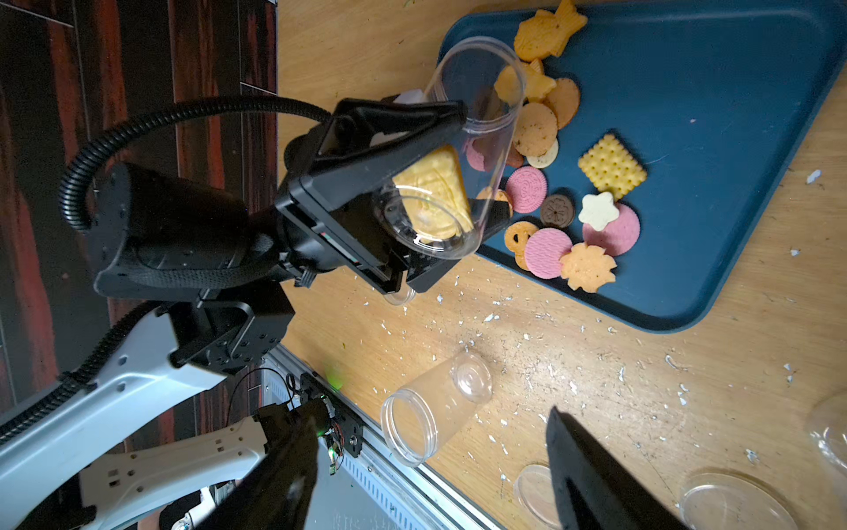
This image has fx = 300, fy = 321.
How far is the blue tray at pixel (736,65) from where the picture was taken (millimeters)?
It's roughly 200 mm from the lens.

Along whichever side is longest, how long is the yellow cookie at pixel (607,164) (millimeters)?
46 mm end to end.

